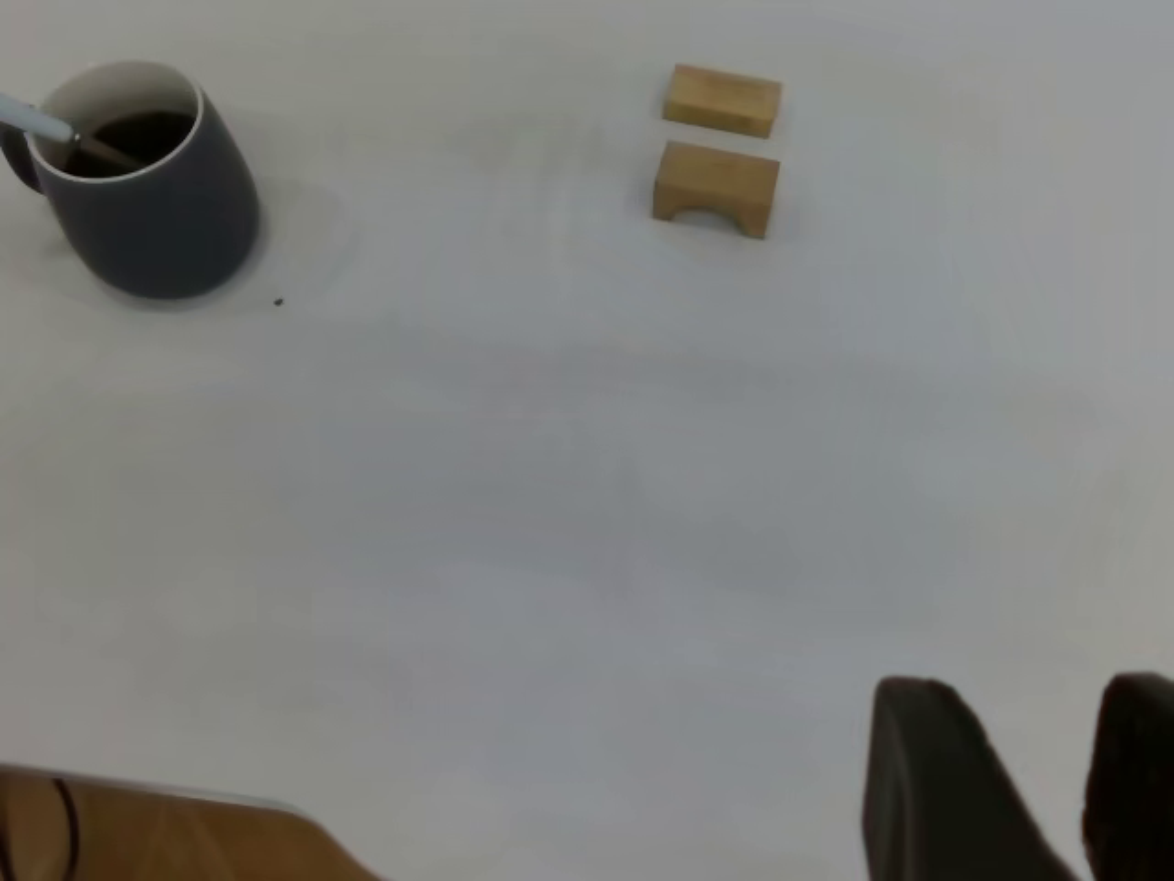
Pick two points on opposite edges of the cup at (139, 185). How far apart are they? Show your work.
True size ~ 9.3 cm
Edge pixels: (69, 239), (222, 123)
Size in the image = sqrt((222 - 69)**2 + (239 - 123)**2) = 192 px
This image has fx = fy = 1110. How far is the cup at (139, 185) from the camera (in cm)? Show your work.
Depth = focal length * true size / size in the image = 1110 * 9.3 / 192 = 53.8 cm
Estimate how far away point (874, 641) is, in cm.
48.7
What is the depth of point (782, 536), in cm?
51.0
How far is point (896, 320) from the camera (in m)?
0.57
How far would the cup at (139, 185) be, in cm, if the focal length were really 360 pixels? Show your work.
Depth = focal length * true size / size in the image = 360 * 9.3 / 192 = 17.4 cm
